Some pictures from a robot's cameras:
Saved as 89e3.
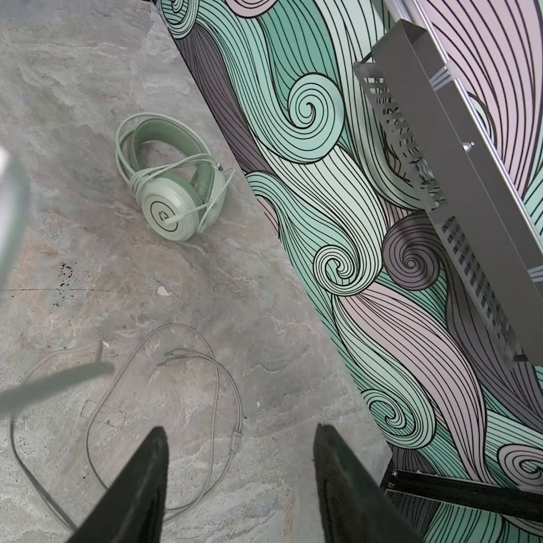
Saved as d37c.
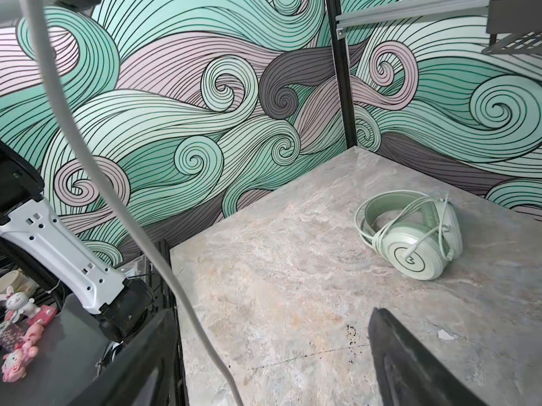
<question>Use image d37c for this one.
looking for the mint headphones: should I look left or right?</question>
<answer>Right</answer>
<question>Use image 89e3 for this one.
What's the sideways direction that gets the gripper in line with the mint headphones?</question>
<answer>Left</answer>
